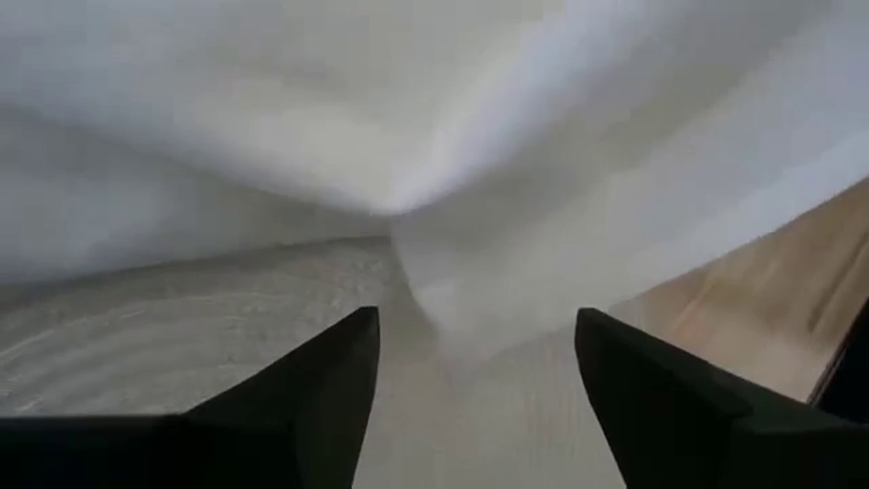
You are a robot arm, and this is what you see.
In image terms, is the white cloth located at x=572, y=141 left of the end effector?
No.
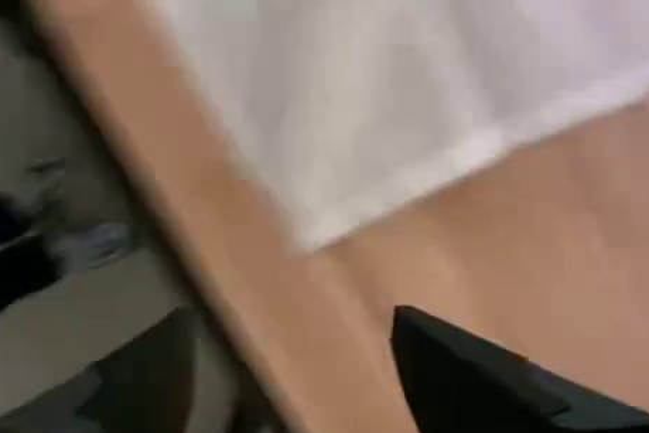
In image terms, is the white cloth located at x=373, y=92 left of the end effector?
No.
